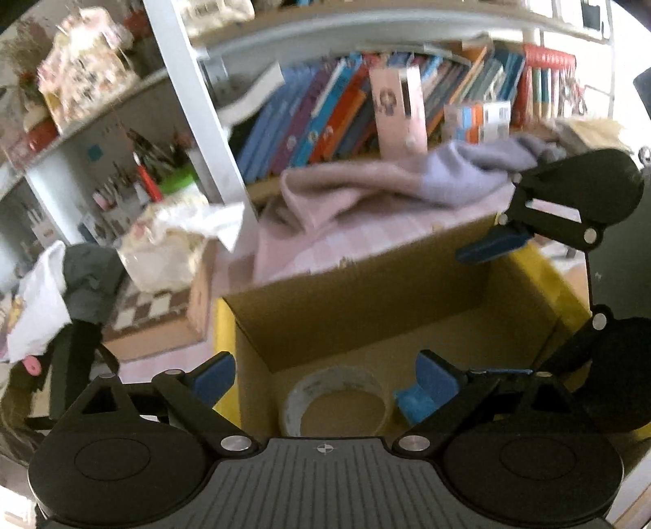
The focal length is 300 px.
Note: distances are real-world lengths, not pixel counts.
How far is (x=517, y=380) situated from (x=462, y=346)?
20.2 centimetres

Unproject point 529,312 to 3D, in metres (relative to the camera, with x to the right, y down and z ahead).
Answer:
(0.163, 0.025, 0.204)

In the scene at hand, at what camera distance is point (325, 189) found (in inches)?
16.47

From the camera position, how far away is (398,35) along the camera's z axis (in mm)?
502

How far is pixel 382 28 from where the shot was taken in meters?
0.489

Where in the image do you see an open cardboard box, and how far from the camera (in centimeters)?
(366,285), 23.5 centimeters

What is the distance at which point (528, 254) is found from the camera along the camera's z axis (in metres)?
0.190

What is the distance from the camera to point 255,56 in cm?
51.7

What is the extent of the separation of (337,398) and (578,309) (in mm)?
210

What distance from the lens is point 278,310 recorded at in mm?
235

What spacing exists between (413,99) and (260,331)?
1.313ft

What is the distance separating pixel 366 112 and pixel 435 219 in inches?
9.12

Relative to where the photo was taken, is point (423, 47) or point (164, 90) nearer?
point (423, 47)

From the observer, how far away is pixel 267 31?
37.6 centimetres

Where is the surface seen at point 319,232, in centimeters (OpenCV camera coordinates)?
(-1.0, -6.7, 41.4)

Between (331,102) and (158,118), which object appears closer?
(331,102)

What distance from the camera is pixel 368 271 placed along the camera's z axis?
226 millimetres

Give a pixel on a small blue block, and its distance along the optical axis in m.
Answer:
(413, 402), 0.213 m

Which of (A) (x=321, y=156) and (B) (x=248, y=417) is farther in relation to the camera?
(A) (x=321, y=156)
